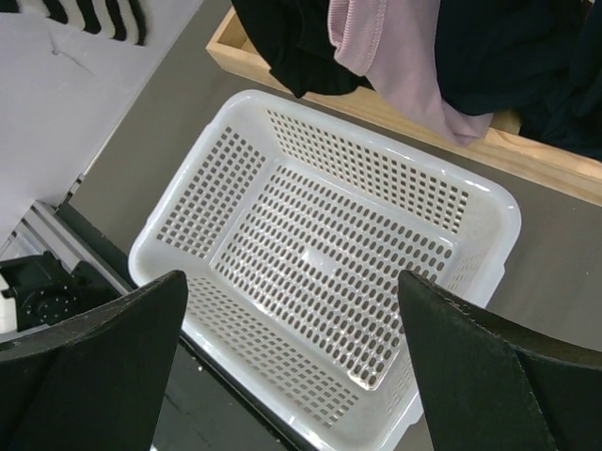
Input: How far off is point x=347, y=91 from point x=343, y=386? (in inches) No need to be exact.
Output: 13
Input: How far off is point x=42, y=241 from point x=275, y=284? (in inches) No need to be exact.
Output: 19
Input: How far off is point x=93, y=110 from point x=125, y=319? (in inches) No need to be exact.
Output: 30
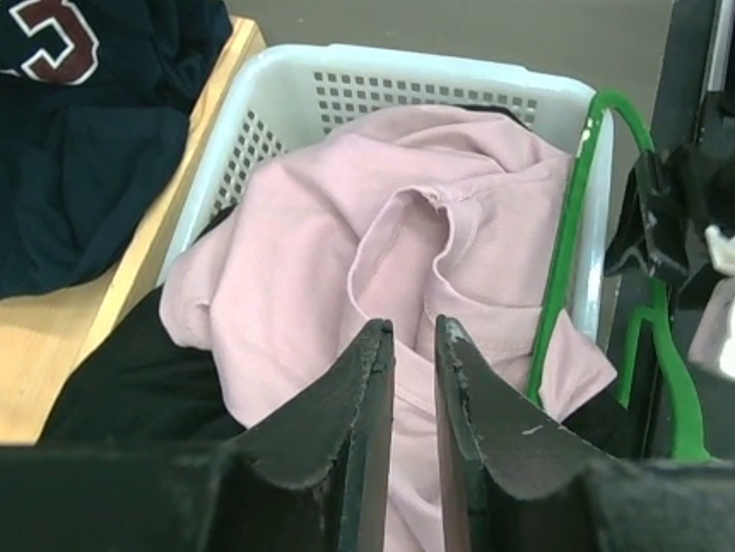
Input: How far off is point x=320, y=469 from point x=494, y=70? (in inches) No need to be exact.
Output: 16
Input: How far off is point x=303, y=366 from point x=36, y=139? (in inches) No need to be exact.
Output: 12
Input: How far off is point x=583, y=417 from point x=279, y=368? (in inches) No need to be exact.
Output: 6
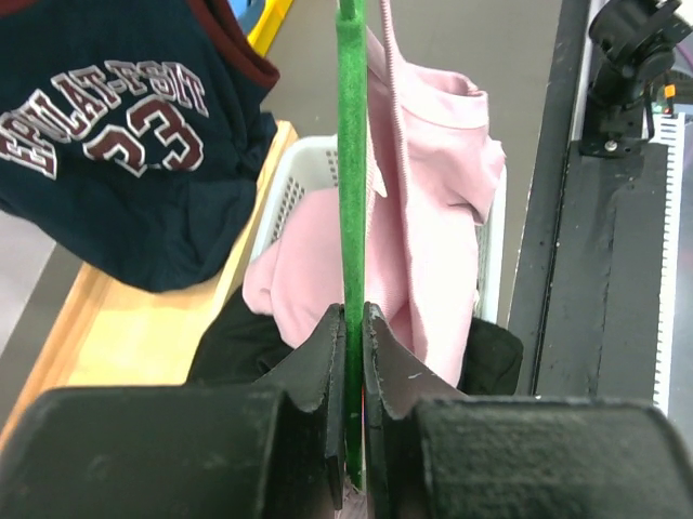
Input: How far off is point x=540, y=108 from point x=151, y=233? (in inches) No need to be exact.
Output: 22
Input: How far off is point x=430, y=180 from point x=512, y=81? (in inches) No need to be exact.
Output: 14
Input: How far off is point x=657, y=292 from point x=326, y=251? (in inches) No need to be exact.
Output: 15
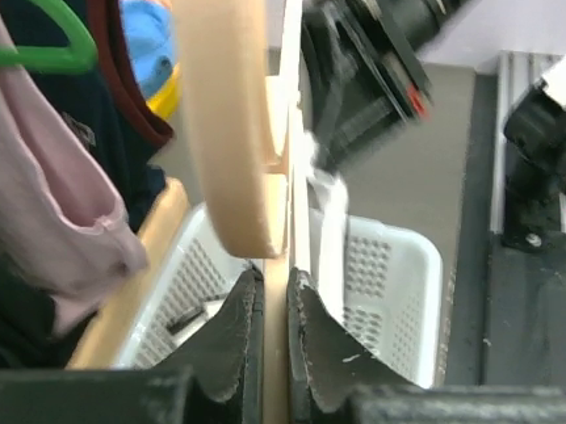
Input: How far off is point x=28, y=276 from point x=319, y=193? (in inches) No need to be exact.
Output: 12
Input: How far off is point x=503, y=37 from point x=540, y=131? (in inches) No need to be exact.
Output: 14
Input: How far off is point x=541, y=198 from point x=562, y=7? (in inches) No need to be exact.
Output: 14
